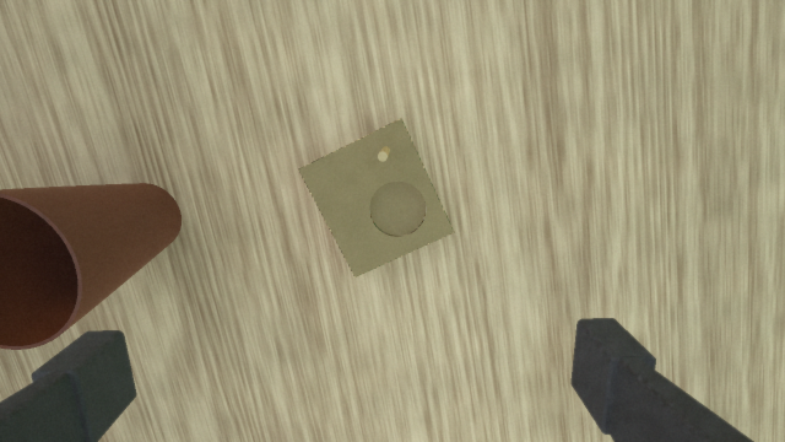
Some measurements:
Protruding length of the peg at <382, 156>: 4.4 cm
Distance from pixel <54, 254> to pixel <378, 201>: 18.4 cm
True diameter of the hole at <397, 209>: 3.6 cm
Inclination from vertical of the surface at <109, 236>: 6°
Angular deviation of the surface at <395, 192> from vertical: 90°
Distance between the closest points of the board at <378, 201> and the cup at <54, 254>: 8.4 cm
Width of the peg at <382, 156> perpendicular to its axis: 0.5 cm
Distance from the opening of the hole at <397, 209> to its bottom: 0.4 cm
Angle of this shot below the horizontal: 77°
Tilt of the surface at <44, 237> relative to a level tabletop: 83°
